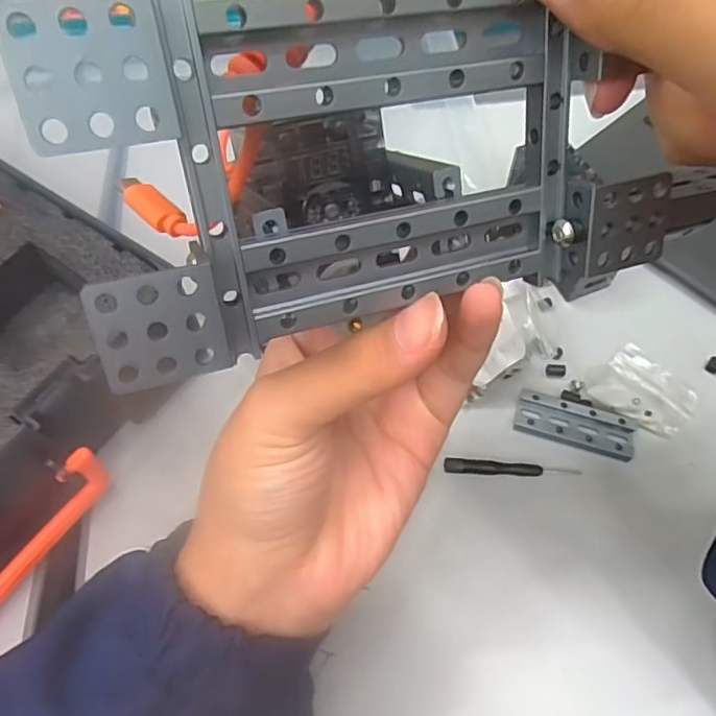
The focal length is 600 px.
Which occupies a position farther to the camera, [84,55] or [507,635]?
[507,635]

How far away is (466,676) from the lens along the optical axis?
0.28 meters

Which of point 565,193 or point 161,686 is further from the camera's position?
point 161,686

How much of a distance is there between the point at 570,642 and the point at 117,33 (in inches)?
12.02

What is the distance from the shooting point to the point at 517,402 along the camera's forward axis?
0.35 metres

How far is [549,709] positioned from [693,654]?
72 millimetres

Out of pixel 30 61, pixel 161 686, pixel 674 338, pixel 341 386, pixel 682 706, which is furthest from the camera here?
pixel 674 338

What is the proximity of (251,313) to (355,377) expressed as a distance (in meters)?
0.03

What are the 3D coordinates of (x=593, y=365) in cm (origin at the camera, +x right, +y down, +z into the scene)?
(13.9, 0.5, 35.6)

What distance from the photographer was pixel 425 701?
0.906ft

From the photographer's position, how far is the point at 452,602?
29.8cm

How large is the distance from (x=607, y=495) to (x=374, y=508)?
0.600 feet

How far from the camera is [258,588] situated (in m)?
0.18

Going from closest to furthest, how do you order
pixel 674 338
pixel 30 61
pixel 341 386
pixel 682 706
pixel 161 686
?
pixel 30 61 → pixel 341 386 → pixel 161 686 → pixel 682 706 → pixel 674 338

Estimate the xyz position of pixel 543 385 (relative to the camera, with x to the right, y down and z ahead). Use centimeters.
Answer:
(10.8, 1.6, 35.1)

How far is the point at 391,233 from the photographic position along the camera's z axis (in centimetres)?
14.7

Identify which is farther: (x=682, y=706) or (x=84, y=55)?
(x=682, y=706)

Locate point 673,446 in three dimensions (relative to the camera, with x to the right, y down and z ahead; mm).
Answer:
(174, 49, 331)

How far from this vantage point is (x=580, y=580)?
300 mm

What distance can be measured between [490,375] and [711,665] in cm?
16.8

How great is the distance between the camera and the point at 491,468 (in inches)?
12.62

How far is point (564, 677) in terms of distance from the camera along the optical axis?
0.28 m

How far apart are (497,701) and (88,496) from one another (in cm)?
22.0
